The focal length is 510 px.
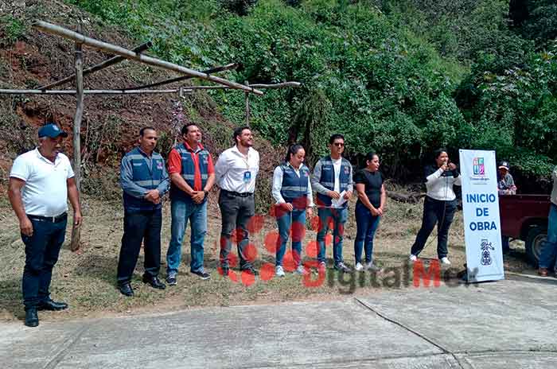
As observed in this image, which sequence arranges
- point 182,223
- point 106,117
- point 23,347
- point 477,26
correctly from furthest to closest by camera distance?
point 477,26, point 106,117, point 182,223, point 23,347

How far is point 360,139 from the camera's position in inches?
565

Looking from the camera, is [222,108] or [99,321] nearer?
[99,321]

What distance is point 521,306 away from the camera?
5.74 meters

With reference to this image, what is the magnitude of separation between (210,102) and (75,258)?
696 cm

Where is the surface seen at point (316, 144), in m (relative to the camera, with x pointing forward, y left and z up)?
(13.30, -0.98, 1.05)

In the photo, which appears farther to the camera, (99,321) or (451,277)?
(451,277)

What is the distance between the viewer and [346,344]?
428 cm

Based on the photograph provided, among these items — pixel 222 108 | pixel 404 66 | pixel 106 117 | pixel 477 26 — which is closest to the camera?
pixel 106 117

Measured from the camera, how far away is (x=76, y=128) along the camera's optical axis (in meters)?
6.56

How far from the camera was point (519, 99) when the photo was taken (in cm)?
1464

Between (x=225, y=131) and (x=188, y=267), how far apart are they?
5.60 metres

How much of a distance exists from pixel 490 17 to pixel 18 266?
3080 centimetres

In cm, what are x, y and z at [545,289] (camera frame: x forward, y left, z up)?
(666, -348, -136)

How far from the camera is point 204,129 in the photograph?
11664mm

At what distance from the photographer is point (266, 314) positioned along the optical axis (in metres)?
5.14

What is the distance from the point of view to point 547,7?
23984 millimetres

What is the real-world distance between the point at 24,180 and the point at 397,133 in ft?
38.5

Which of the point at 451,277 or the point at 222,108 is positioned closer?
the point at 451,277

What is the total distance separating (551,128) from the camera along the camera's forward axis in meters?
14.0

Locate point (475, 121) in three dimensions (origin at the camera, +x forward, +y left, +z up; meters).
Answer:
(15.77, -6.08, 1.95)

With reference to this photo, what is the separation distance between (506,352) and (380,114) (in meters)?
11.8

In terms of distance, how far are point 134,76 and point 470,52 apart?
1971 cm
